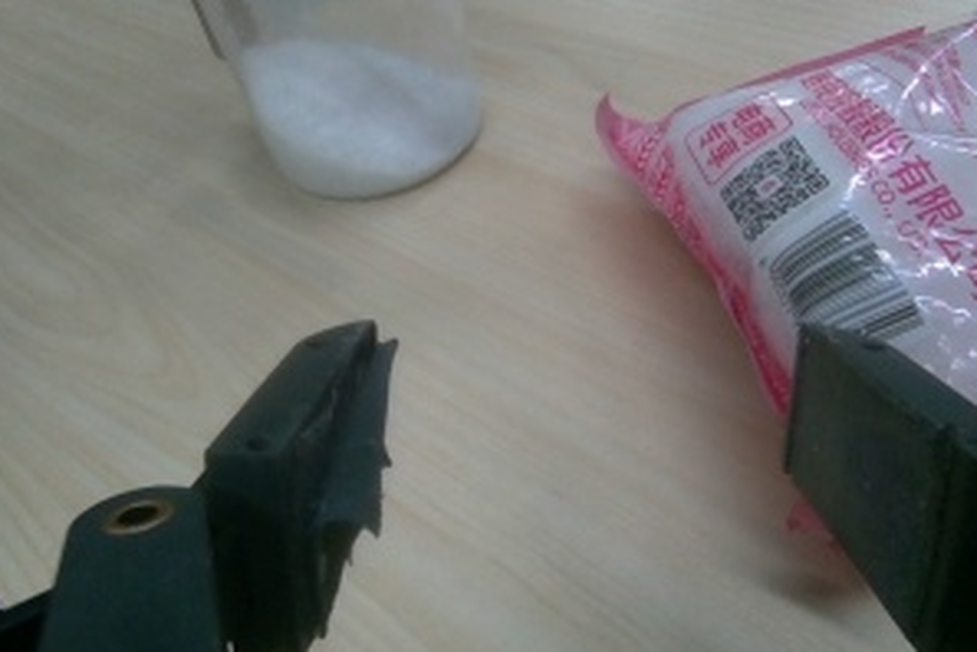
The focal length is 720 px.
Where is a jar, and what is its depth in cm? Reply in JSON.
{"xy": [340, 74], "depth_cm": 21.2}
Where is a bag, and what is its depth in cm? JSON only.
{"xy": [958, 205], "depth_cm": 13.5}
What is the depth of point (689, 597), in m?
0.145
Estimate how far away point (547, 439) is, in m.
0.174
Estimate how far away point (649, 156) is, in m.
0.208
